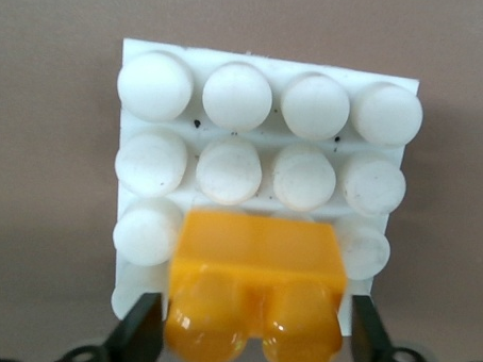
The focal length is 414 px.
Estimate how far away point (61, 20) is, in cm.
16.7
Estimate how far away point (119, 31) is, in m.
0.171
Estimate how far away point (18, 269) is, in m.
0.197
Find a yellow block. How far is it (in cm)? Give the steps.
Pixel: (256, 290)
Opposite edges: (168, 285), (342, 298)
Size in the image = √((342 - 168)² + (298 - 285)²) = 174 px
Actual size ≈ 6.2 cm
Distance from the camera = focal length × actual size / size in the image = 414 × 6.2 / 174 = 14.8 cm
